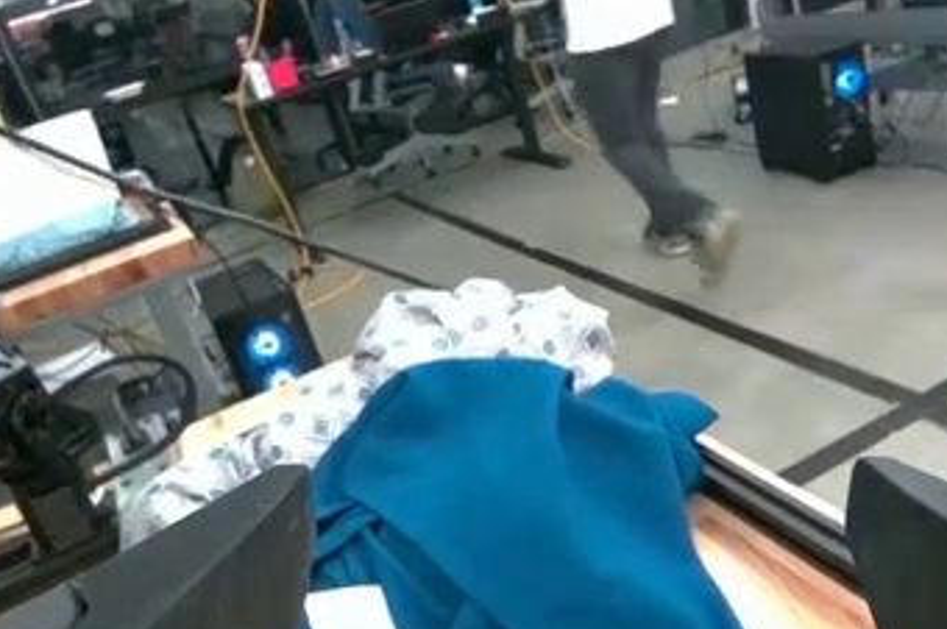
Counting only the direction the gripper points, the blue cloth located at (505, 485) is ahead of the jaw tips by 33 cm.
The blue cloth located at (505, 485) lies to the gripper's left.
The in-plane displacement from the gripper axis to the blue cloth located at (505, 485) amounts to 2 cm left and 17 cm down.
